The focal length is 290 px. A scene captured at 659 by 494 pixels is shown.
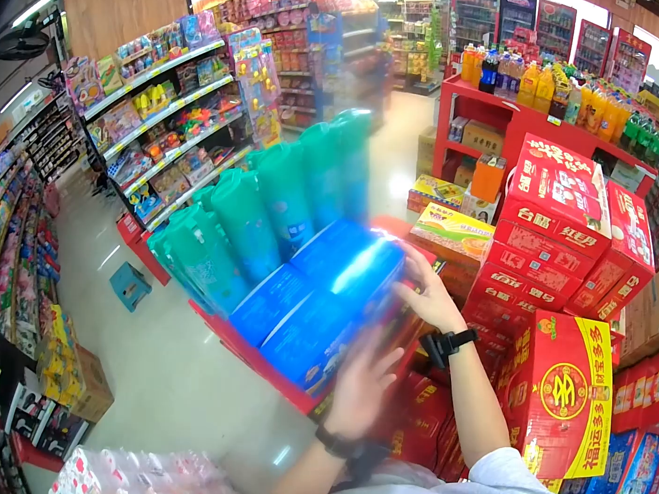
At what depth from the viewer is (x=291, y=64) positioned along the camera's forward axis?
271.3 cm

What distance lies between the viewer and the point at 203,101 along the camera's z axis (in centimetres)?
169.9

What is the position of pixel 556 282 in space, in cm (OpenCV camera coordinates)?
(43.1, 6.6, 42.2)

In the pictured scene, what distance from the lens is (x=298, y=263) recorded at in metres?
0.463

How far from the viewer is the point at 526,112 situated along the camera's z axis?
1.314 metres

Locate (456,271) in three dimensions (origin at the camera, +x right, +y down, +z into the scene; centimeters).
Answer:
(45.6, 8.8, 96.7)

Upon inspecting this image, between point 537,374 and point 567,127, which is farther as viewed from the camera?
point 567,127

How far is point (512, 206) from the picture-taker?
15.90 inches

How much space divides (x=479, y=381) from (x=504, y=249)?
255 millimetres

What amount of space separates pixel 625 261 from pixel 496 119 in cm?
192.2

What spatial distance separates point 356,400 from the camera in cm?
35.6

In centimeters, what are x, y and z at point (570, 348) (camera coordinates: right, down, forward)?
(45.4, 19.8, 38.1)

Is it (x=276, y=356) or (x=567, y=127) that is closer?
(x=276, y=356)

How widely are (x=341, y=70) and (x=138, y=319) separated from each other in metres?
2.823

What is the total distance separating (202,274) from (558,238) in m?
0.561

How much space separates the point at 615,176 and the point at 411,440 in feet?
7.207

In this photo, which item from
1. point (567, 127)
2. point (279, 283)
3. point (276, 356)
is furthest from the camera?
point (567, 127)

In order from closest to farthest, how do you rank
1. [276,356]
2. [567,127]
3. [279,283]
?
[276,356]
[279,283]
[567,127]

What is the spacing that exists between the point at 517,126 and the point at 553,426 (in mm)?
1736

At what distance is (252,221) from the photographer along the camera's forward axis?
39.2 cm

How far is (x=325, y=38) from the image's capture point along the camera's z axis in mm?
2206

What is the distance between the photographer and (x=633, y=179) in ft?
3.721
